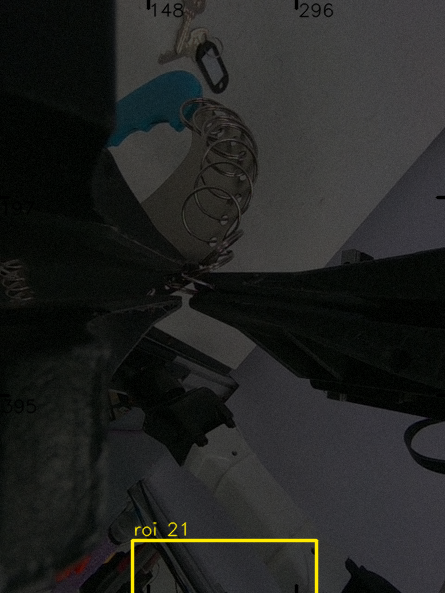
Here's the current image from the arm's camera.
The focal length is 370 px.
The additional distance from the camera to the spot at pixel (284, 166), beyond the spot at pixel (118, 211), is 39.8 centimetres.
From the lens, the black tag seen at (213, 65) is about 32.8 centimetres away.
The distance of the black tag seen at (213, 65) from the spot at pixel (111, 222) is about 31.7 centimetres.
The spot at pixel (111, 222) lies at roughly 7.7 centimetres from the camera.
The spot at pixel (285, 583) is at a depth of 34.7 centimetres.
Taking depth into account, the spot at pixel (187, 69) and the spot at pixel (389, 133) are 43.9 centimetres apart.
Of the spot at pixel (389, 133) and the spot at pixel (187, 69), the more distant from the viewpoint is the spot at pixel (389, 133).
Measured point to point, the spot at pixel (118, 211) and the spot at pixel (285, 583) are 40.7 centimetres apart.
